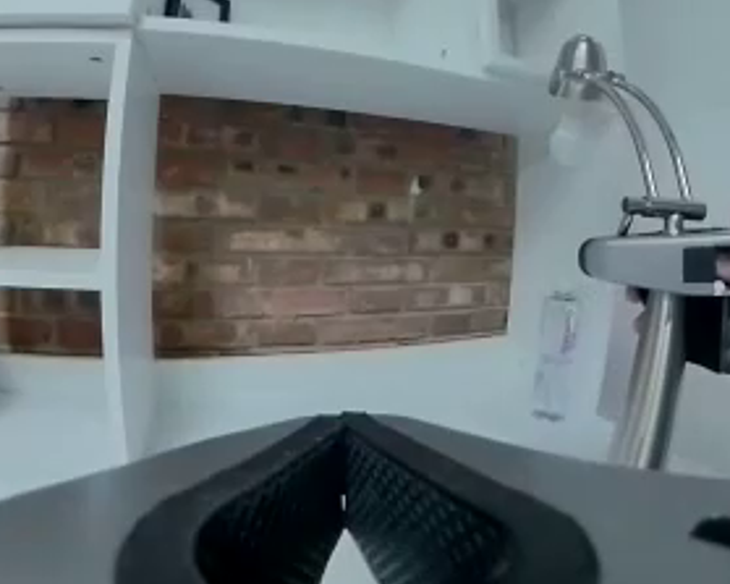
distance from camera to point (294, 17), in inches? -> 21 in from the camera.
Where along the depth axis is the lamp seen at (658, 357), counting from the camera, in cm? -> That's 21 cm.
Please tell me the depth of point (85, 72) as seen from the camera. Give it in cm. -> Estimated at 35 cm.
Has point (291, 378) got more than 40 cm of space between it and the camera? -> yep
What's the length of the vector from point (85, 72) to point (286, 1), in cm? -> Estimated: 36 cm.
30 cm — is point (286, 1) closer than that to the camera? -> nope
